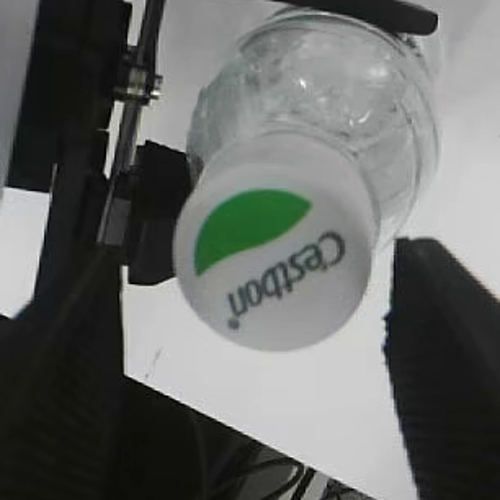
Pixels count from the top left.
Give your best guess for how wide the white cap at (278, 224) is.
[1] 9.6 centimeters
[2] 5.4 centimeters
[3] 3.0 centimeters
3
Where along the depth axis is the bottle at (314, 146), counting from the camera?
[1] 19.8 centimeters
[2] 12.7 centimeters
2
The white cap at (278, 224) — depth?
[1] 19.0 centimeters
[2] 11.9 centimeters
2
